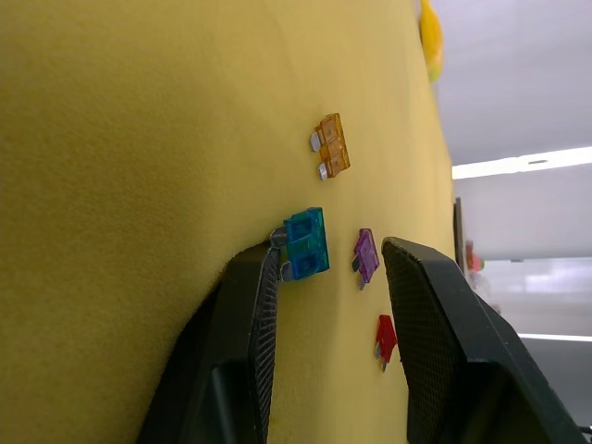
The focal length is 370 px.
Can you tell if the point at (x=343, y=219) is closer to the camera than the point at (x=268, y=407)?
=> nope
Is the point at (x=241, y=85) less than 5 cm away from where the picture was taken?
=> nope
Compute the depth of the blue fuse seen at (x=305, y=242) in camera coordinates. I need it in centimetres.
=> 9.9 cm
What's the camera depth reading for the point at (x=147, y=257)? I need it in centimetres.
=> 6.1 cm
